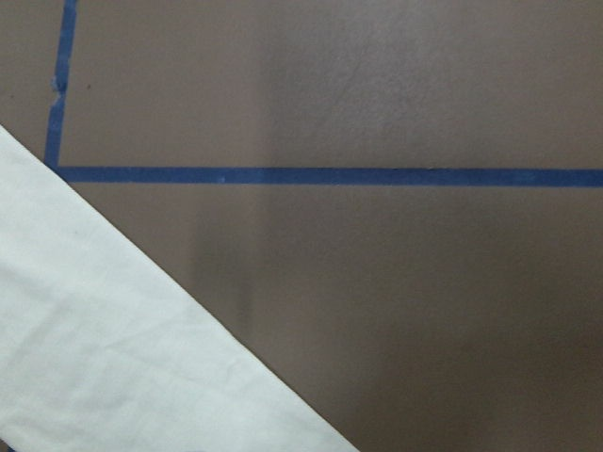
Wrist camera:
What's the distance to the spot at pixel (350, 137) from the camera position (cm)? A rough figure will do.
Around 24 cm
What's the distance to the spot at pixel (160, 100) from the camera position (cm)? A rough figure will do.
Around 25 cm
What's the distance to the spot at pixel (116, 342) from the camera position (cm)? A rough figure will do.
Around 24 cm
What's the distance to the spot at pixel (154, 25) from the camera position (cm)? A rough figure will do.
Around 26 cm
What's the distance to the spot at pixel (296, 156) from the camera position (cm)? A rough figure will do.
Around 24 cm
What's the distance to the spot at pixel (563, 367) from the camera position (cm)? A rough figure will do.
Around 21 cm
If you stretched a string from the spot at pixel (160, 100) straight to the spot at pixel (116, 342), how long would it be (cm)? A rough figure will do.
Around 14 cm
